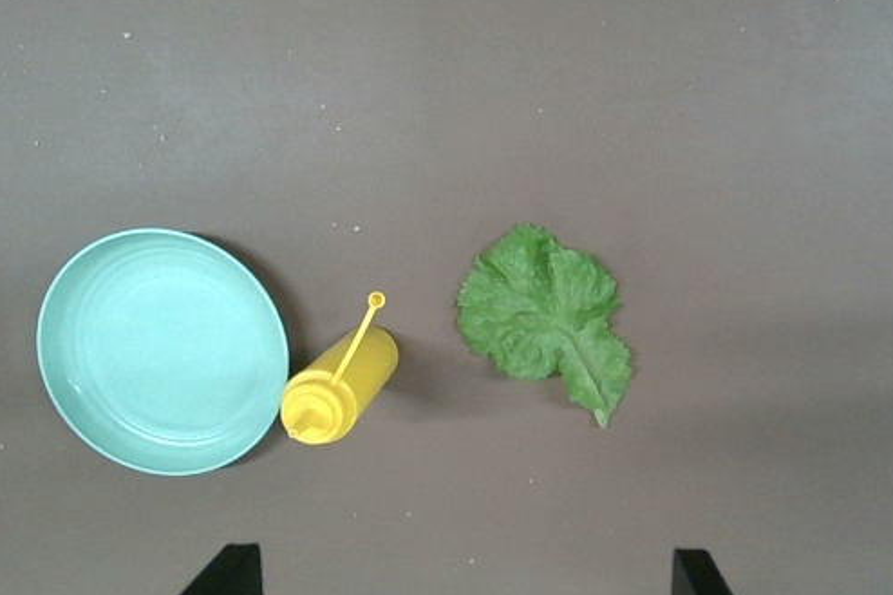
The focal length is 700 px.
Viewing this image upside down (turned, not mirrored), which side of the lettuce leaf is the yellow squeeze bottle seen at (328, 396) on, right or left? Answer in JSON.
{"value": "right"}
To make the lettuce leaf's bounding box enclose the yellow squeeze bottle seen at (328, 396) as well, do you extend it on the left or right side? Answer in JSON.
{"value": "left"}
